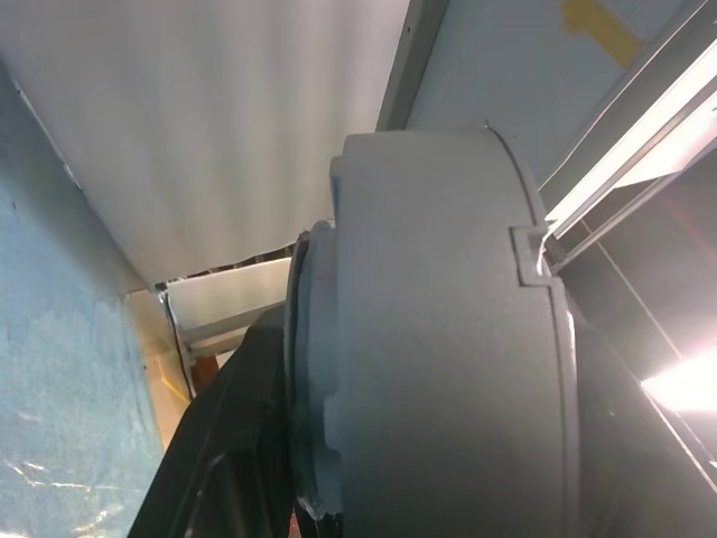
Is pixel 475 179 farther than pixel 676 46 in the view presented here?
No

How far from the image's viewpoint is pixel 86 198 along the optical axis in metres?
0.679

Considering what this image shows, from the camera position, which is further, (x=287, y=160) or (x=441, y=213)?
(x=287, y=160)

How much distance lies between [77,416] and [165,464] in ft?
1.113

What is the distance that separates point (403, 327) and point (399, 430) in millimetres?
14

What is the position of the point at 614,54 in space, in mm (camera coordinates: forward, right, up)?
(327, 191, 165)

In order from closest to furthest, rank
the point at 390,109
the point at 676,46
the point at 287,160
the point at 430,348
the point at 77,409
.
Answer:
the point at 430,348 < the point at 676,46 < the point at 77,409 < the point at 390,109 < the point at 287,160

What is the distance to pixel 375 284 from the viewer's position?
0.204 ft

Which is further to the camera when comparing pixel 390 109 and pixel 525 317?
pixel 390 109

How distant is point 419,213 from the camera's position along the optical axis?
0.066m

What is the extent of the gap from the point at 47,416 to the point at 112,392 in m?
0.166

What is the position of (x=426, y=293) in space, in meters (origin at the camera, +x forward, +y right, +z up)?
(0.062, 0.009, -0.003)

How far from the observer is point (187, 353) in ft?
3.259

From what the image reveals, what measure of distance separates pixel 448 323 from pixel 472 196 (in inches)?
0.82

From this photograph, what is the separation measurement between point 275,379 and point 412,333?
0.023 meters

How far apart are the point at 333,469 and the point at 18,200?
0.420 meters

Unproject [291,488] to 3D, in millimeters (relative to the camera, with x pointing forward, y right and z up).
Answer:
(71, -11, -35)

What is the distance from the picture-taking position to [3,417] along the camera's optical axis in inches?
9.23

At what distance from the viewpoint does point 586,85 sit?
35.3 cm

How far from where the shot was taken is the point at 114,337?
1.760 feet

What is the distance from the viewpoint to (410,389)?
0.059 metres

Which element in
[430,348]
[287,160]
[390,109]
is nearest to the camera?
[430,348]

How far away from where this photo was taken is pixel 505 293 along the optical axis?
0.062 metres
